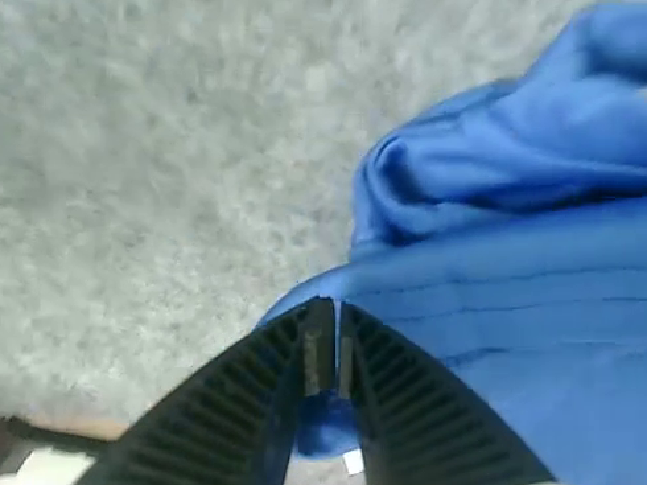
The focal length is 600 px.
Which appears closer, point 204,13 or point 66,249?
point 204,13

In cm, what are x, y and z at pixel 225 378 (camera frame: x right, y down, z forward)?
(-1.7, 2.3, 10.5)

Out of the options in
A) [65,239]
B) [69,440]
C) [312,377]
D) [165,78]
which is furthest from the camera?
[69,440]

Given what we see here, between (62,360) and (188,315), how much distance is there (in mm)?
56

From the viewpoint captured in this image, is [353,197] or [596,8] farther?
[353,197]

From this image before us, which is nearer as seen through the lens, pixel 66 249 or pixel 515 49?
pixel 515 49

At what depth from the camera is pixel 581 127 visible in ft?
0.427

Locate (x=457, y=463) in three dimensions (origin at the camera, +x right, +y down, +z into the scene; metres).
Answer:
(0.019, 0.031, 0.086)

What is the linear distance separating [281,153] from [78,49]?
5.6cm

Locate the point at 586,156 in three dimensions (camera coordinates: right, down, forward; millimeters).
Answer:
(59, -19, 132)

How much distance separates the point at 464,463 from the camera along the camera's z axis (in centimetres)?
8.6

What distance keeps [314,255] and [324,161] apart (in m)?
0.033

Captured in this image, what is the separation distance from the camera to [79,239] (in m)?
0.189

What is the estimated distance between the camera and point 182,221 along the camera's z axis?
0.180m

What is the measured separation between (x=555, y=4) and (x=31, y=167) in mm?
145

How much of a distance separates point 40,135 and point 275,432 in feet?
0.377

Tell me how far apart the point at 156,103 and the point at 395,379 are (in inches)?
3.81

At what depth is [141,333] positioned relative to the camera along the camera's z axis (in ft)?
0.697

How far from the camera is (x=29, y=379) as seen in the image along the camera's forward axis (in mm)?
234

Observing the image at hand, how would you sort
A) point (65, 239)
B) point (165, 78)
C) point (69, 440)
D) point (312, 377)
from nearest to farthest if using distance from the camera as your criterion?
point (312, 377) → point (165, 78) → point (65, 239) → point (69, 440)

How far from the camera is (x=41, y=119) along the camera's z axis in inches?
6.46

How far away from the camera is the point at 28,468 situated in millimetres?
269

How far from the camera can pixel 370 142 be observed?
0.156 meters
